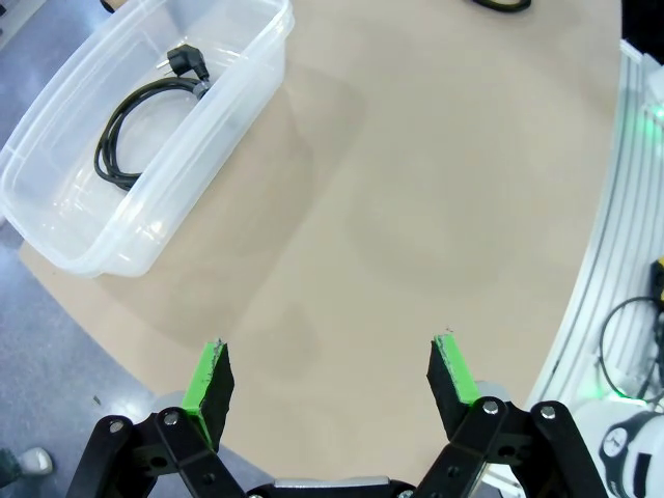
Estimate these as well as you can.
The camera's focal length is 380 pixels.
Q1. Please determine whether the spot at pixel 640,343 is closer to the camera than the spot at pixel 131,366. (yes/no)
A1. no

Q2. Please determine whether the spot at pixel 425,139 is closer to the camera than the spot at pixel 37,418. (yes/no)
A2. yes

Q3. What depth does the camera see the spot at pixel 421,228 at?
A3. 0.366 m

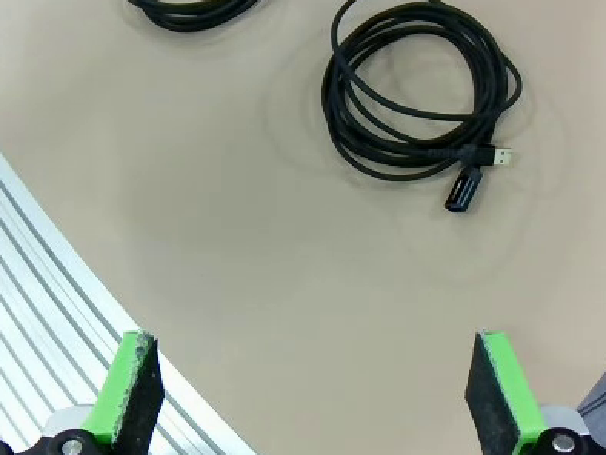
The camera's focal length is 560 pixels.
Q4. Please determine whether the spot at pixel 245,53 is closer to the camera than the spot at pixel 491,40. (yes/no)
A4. no

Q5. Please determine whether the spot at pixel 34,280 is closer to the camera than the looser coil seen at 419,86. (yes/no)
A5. no

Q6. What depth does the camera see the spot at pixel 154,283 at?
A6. 0.404 m

